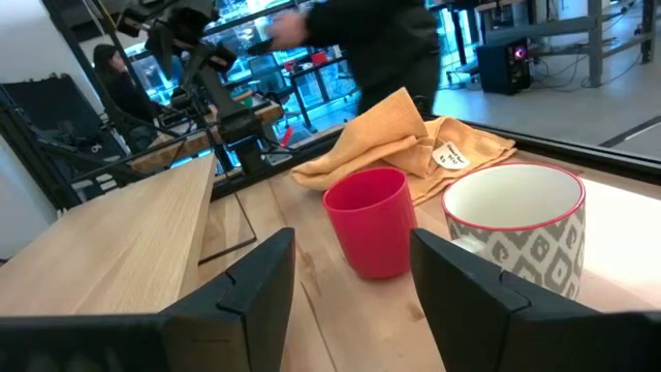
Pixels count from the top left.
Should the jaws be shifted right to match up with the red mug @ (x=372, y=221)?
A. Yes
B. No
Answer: A
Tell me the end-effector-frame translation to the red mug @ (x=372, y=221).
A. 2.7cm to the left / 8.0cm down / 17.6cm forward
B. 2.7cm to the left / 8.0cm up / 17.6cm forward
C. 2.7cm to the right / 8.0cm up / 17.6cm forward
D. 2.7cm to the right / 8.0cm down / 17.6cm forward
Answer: D
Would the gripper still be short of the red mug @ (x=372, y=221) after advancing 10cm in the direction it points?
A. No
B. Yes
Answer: B
